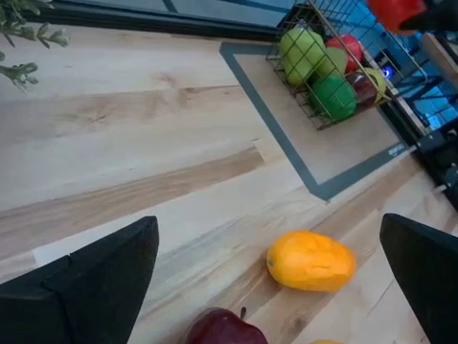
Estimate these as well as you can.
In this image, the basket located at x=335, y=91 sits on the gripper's right.
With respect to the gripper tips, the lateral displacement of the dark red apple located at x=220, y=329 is one inch to the left.
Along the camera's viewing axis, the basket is twenty inches out.
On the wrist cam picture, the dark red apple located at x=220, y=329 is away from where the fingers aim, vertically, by five inches down.
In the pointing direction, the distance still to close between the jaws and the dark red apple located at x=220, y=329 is three inches.
